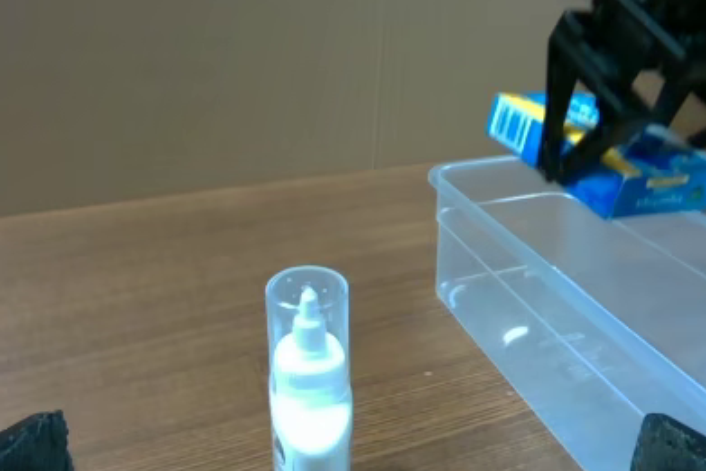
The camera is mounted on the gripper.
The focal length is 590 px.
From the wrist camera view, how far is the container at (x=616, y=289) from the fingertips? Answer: 14.7 inches
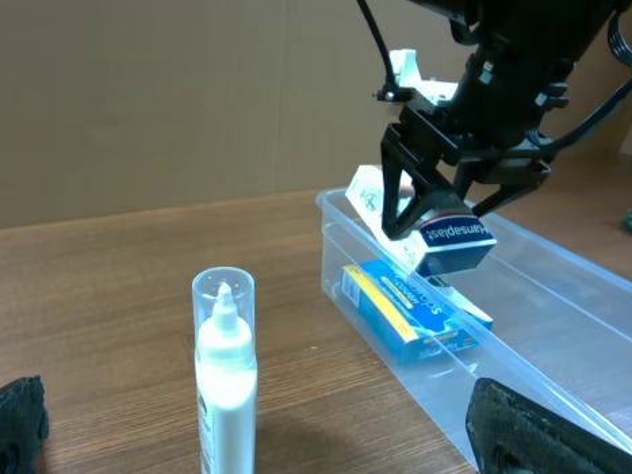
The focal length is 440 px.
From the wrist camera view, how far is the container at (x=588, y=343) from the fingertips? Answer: 15.2 inches
